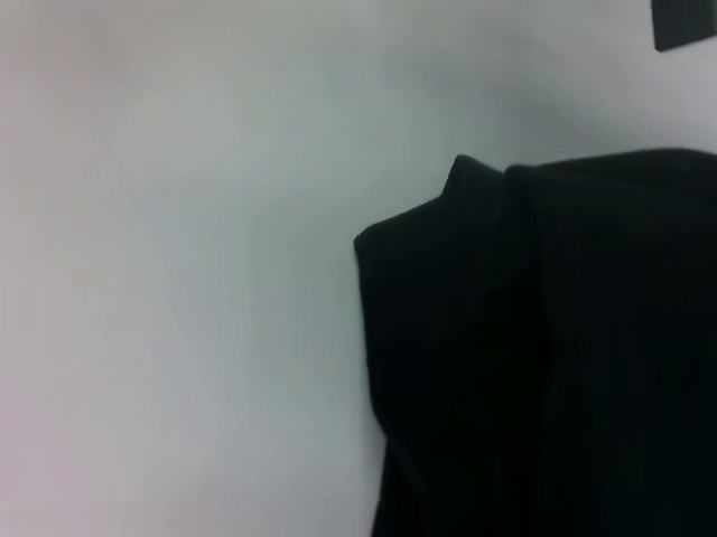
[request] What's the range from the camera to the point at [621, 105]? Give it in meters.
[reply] 0.335 meters from the camera.
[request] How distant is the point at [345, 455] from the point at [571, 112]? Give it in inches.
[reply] About 7.6 inches apart.
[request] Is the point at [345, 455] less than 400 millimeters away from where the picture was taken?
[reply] yes
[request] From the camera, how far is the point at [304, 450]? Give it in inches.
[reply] It's 9.6 inches away.
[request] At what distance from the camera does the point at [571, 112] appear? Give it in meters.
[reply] Around 0.325 meters.
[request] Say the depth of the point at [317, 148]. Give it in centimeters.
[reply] It's 28.2 centimeters away.
